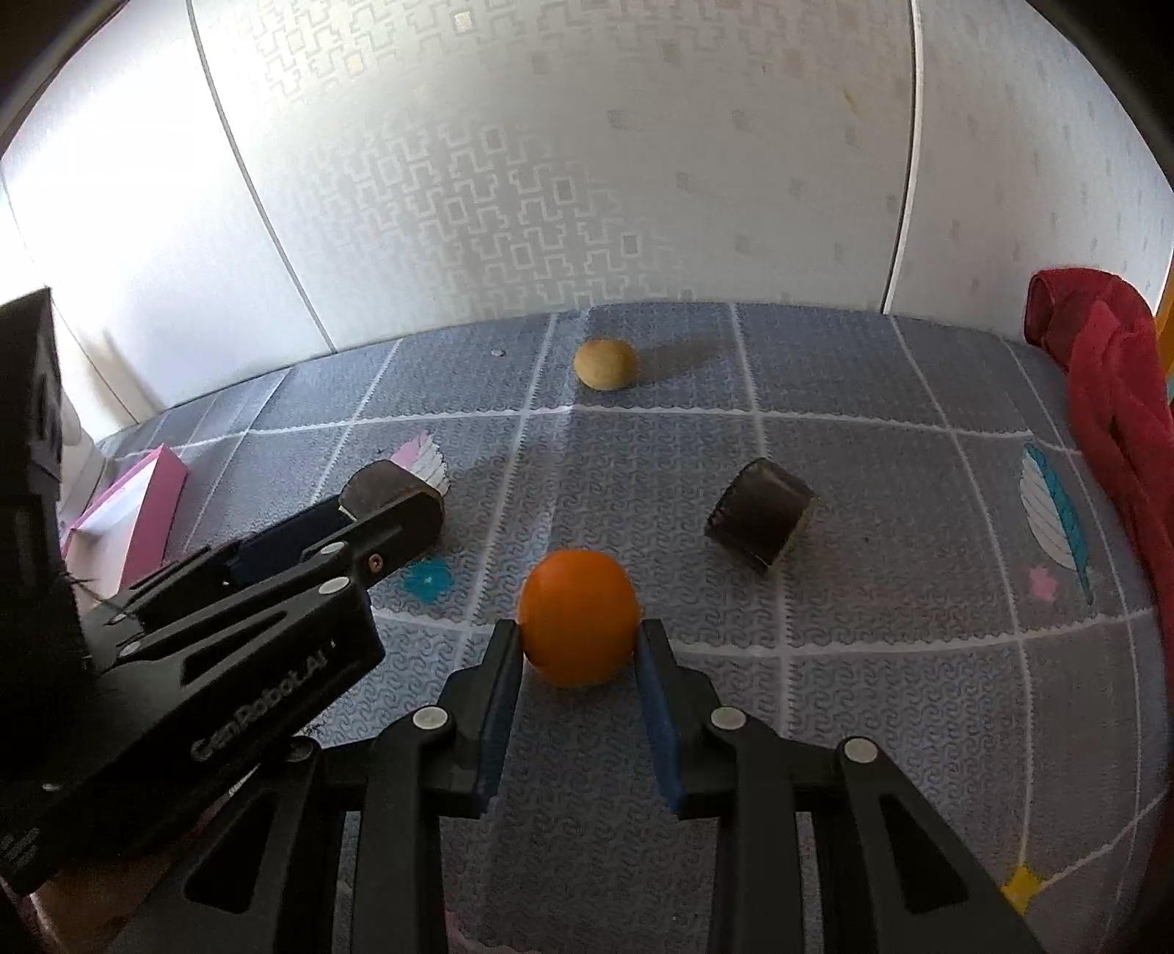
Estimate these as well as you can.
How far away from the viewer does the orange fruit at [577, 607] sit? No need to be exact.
12 centimeters
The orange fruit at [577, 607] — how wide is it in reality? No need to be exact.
3 centimeters
